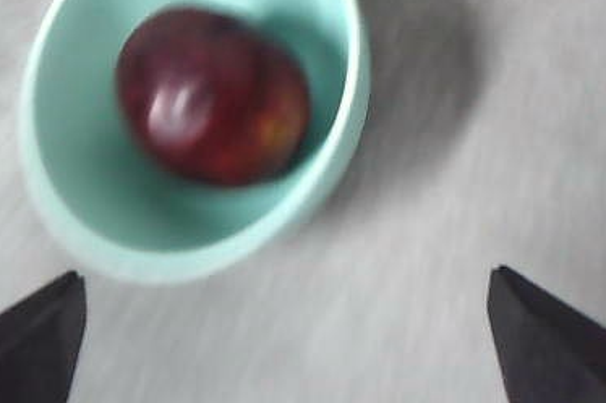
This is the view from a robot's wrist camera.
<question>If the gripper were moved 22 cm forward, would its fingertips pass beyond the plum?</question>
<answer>Yep.</answer>
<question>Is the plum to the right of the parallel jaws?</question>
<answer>Nope.</answer>
